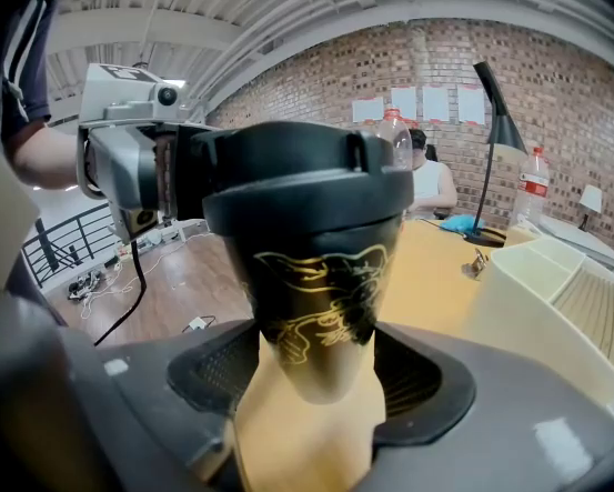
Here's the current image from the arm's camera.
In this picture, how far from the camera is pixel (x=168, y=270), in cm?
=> around 168.8cm
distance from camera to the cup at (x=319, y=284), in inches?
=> around 2.5in
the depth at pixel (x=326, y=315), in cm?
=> around 7.2cm
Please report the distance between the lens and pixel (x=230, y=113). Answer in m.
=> around 2.261m
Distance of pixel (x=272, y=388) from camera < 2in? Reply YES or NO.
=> NO
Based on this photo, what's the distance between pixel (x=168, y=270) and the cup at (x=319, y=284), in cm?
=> around 233.8cm
